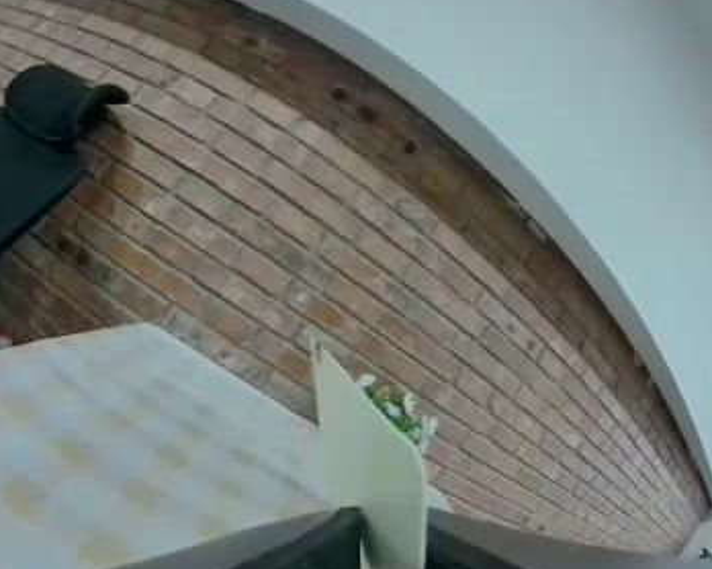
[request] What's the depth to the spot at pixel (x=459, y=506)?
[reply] 0.656 metres.
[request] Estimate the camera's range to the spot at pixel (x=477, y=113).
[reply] 0.557 metres.
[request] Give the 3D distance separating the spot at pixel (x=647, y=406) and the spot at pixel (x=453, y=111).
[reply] 1.181 metres.
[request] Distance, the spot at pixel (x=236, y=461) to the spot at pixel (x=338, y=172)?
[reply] 0.561 metres.
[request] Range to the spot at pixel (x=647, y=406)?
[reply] 0.820 metres.
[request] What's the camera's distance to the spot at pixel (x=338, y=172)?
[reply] 0.649 metres.
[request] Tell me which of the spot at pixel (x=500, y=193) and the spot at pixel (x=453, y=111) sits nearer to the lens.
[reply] The spot at pixel (x=453, y=111).
